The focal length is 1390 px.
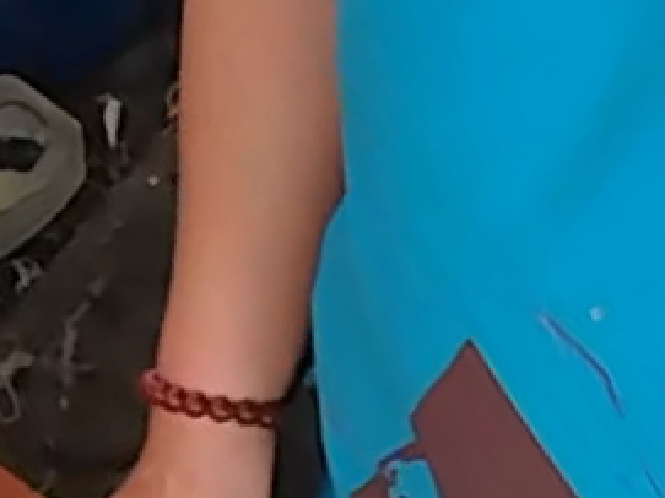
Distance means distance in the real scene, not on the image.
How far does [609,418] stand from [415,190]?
0.220 feet

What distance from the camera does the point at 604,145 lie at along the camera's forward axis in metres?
0.220

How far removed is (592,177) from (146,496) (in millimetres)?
263

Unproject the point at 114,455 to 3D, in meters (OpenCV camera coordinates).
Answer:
(-0.207, 0.194, 1.317)

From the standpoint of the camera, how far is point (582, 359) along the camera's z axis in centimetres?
23.0

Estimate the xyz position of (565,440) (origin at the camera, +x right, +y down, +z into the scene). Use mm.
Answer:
(40, 33, 245)

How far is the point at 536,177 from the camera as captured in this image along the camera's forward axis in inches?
9.23

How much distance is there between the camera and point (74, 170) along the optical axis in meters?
1.384

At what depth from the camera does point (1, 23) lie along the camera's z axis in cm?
138.0

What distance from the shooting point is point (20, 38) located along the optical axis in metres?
1.406

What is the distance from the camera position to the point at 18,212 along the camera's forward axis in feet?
4.457

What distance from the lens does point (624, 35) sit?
21.6 centimetres

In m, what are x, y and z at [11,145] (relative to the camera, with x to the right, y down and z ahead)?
(-0.334, -0.107, 1.423)

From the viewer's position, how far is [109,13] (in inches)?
58.18
